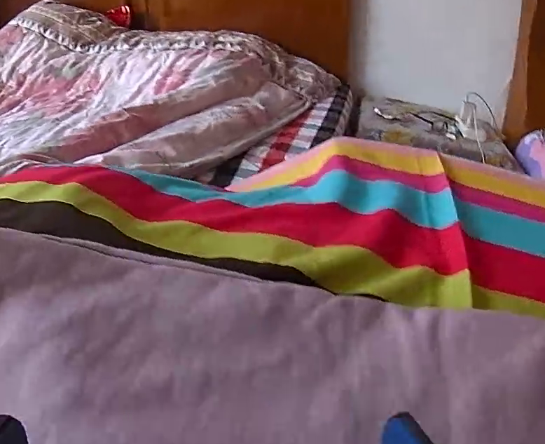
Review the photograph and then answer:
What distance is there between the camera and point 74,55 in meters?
1.267

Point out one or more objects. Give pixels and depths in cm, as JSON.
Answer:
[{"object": "rainbow-striped blanket", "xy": [348, 230], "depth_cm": 32.6}, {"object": "crumpled pink floral quilt", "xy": [40, 118], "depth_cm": 104.0}]

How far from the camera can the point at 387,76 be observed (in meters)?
1.471

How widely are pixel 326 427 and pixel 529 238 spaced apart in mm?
286

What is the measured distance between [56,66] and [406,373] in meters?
1.411

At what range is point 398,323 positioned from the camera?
224 mm

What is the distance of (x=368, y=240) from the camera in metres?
0.310

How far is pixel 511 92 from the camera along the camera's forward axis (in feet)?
4.435

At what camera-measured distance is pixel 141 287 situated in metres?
0.221

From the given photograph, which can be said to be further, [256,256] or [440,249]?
[440,249]

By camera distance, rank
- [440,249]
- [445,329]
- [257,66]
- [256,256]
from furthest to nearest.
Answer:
[257,66] > [440,249] > [256,256] > [445,329]

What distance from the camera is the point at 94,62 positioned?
1.247 m

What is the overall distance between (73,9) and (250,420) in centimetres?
164.0

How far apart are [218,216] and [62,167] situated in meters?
0.187

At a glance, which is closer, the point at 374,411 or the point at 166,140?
the point at 374,411

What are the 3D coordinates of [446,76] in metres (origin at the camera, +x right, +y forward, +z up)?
(0.632, 1.415, 0.536)

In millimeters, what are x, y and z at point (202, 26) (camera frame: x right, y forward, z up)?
(-227, 1454, 721)

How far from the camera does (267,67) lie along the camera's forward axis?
1.281 meters
